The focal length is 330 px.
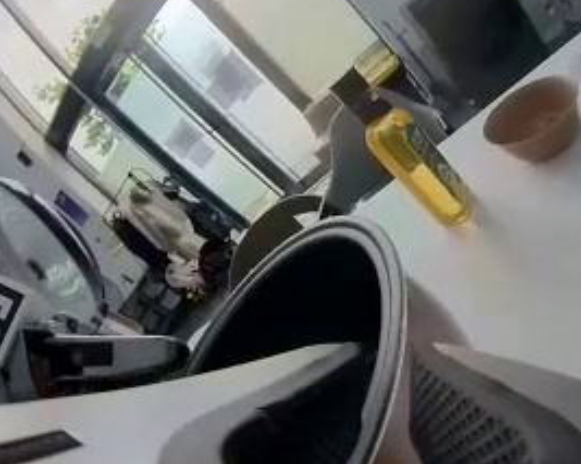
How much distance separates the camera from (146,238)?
4270mm

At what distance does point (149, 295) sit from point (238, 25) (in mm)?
3846

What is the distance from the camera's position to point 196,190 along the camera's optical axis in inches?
173.95

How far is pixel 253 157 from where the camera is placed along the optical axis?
4.06 meters

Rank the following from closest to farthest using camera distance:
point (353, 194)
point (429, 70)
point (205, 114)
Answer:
point (353, 194), point (429, 70), point (205, 114)

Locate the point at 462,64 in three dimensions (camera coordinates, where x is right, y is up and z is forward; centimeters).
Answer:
(109.6, 111.0, 180.4)

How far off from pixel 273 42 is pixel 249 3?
483 millimetres

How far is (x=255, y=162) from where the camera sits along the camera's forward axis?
4.09m

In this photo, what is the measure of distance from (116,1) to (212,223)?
2786 millimetres

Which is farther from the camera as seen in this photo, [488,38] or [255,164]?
[255,164]

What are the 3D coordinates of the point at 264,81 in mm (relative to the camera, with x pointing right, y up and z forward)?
(-343, 1635, 3505)

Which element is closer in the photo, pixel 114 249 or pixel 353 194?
pixel 353 194

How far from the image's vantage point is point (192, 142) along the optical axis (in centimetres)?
410.3

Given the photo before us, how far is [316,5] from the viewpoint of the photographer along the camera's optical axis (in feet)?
9.56

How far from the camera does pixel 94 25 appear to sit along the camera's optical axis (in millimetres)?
3407

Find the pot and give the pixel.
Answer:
(316, 316)

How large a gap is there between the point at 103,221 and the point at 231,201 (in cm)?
190.4

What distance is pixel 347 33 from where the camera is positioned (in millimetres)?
3020
